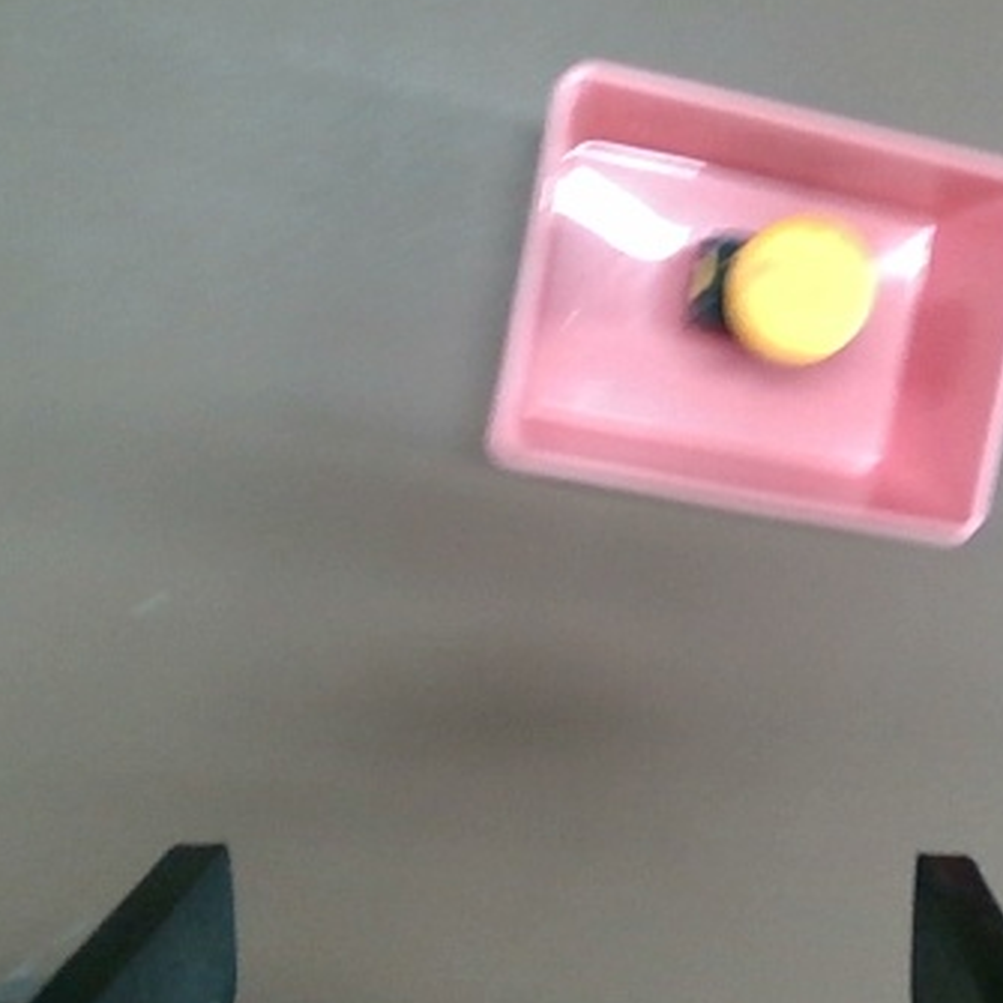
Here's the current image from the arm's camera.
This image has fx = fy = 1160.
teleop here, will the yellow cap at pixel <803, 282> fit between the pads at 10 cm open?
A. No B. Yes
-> B.
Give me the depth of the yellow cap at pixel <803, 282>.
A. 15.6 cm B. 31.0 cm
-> B.
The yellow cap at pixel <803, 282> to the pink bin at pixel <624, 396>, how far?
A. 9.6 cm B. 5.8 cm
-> A.
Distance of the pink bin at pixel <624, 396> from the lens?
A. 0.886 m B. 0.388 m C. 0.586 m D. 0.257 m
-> B.
